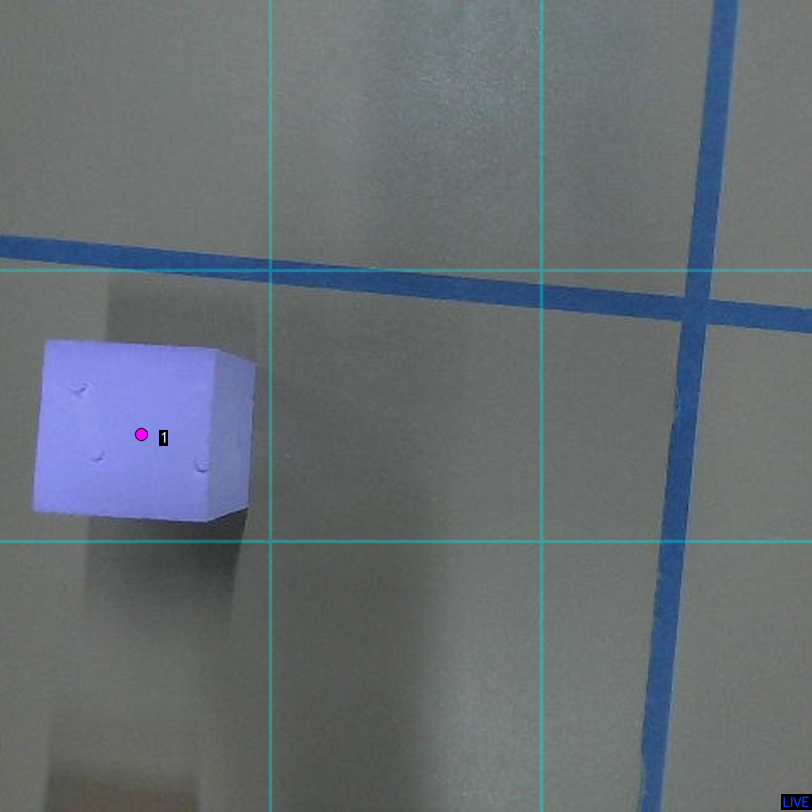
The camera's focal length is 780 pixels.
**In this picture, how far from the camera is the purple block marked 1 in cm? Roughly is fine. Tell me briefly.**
27 centimetres or so.

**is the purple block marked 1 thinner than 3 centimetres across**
no

